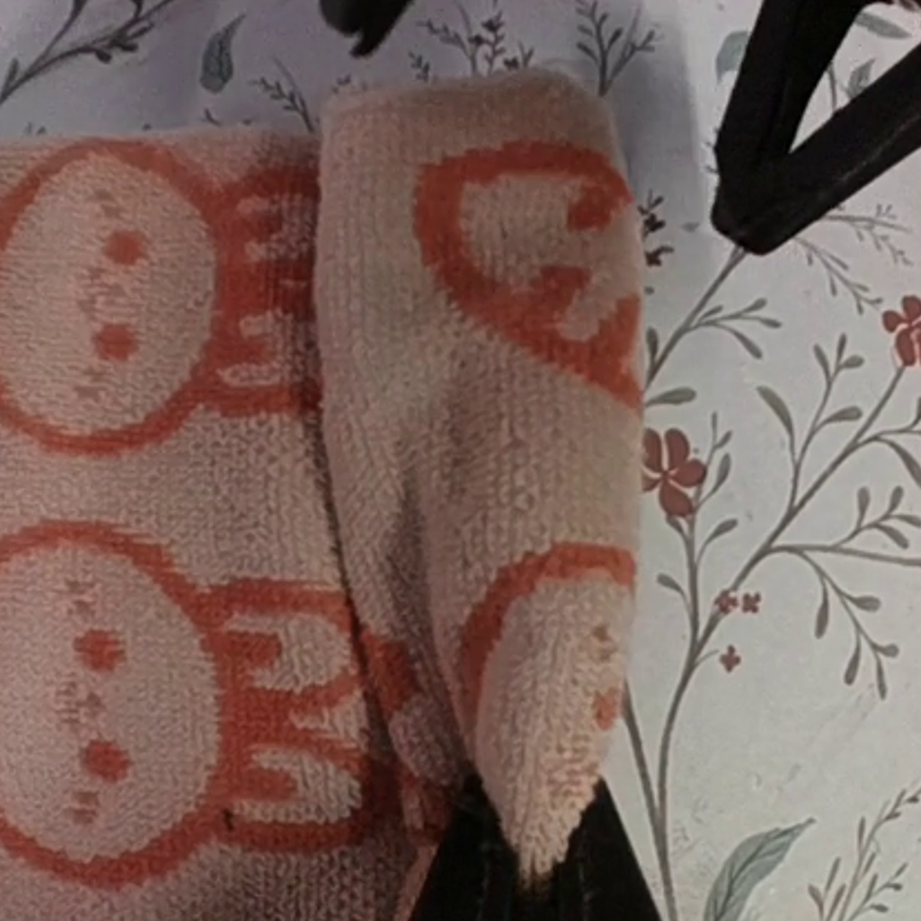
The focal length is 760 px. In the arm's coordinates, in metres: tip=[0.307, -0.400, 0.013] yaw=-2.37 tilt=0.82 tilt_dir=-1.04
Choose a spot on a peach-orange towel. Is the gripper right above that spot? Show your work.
Peach-orange towel: pixel (236, 433)
Going straight down, the gripper lands at: (535, 806)
Gap right in the picture ≈ -0.042 m
Gap up in the picture ≈ 0.048 m
Picture right, in the arm's axes = (cos(yaw), sin(yaw)) = (cos(-2.37), sin(-2.37)) = (-0.717, -0.697)
Picture up, in the arm's axes = (-sin(yaw), cos(yaw)) = (0.697, -0.717)
Move = gap right × picture right + gap up × picture up = -0.042 × (-0.717, -0.697) + 0.048 × (0.697, -0.717) = (0.064, -0.005) m
New position = tip + move = (0.307, -0.400) + (0.064, -0.005) = (0.371, -0.405) m
Distance to move = √(0.064² + (-0.005)²) = 0.064 m
Lined up (within 0.02 m)? 0.064 ≥ 0.02, so no
